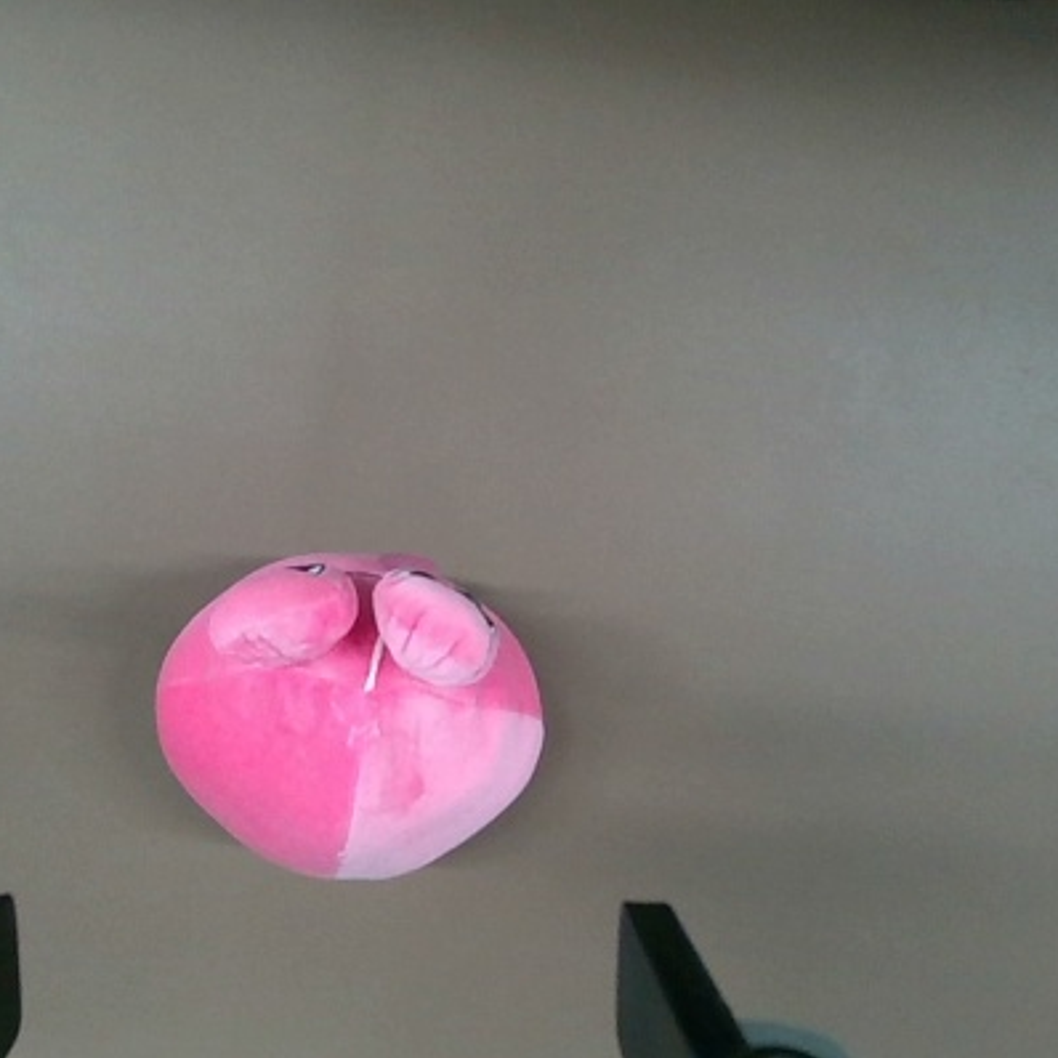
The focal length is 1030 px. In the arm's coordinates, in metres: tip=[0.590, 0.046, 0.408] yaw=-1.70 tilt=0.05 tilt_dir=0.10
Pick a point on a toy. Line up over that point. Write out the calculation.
Toy: at (346, 708)
Where the gripper would land: (372, 650)
Offset right in the image ≈ -0.011 m
Offset up in the image ≈ -0.024 m
Image right, in the arm's axes = (cos(yaw), sin(yaw)) = (cos(-1.70), sin(-1.70)) = (-0.129, -0.992)
Image up, in the arm's axes = (-sin(yaw), cos(yaw)) = (0.992, -0.129)
Move = offset right × image right + offset up × image up = -0.011 × (-0.129, -0.992) + (-0.024) × (0.992, -0.129) = (-0.022, 0.014) m
Target = tip + move = (0.590, 0.046) + (-0.022, 0.014) = (0.568, 0.060) m
Length of the move = √((-0.022)² + 0.014²) = 0.026 m
Lined up before the move (within 0.02 m)? 0.026 ≥ 0.02, so no
